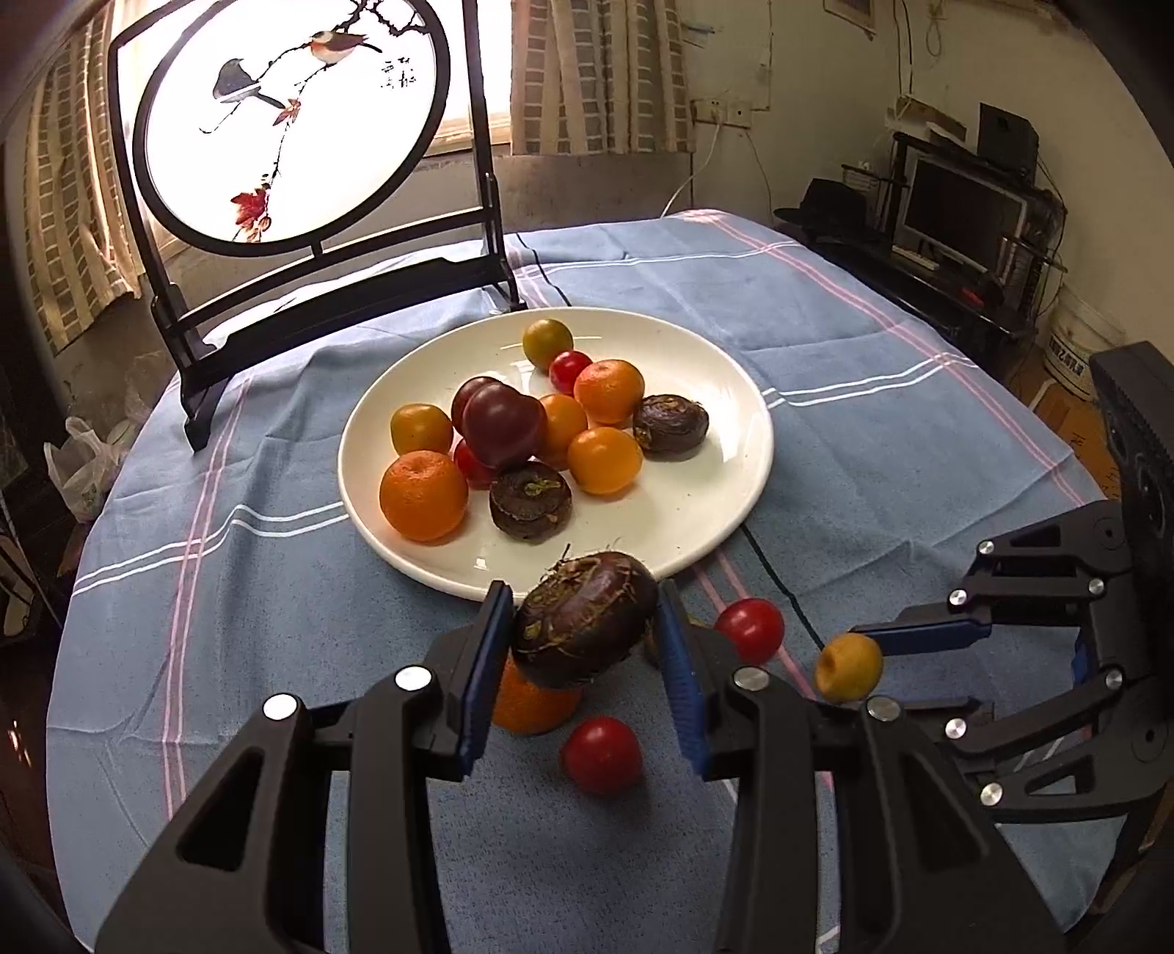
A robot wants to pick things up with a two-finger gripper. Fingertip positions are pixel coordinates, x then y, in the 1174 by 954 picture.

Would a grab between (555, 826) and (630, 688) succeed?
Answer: Yes

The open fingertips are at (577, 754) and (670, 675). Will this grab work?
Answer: No

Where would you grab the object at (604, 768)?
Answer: [[533, 756], [669, 762]]

